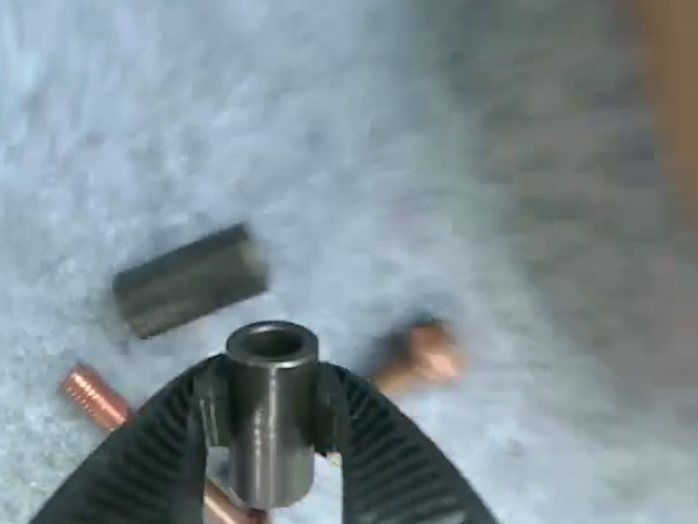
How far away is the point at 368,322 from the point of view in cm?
15.9

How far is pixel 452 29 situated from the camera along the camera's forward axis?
13.8cm

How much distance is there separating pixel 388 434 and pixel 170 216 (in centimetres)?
8.1

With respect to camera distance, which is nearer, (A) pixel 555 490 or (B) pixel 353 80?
(B) pixel 353 80

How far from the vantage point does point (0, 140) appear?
0.453 feet

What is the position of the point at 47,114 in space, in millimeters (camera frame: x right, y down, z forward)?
(-72, -35, 137)

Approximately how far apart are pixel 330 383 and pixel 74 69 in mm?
95

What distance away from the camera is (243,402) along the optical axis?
0.365ft

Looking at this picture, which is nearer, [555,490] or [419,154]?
[419,154]

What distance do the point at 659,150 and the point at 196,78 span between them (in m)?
0.116

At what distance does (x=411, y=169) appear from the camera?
0.148 m

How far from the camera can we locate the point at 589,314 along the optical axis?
16.3 centimetres

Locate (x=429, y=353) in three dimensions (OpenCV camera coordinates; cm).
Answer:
(2.1, 2.4, 14.8)

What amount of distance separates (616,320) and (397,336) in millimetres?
62

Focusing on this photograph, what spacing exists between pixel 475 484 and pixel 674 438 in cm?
6.2

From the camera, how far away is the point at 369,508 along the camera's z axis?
86 mm

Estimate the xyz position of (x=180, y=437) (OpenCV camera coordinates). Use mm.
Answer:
(-29, 30, 98)

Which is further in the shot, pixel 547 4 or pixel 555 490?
pixel 555 490

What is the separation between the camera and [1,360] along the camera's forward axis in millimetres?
153

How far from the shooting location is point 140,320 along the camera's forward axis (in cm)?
13.7

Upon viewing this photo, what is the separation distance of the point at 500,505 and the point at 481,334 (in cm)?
5.8
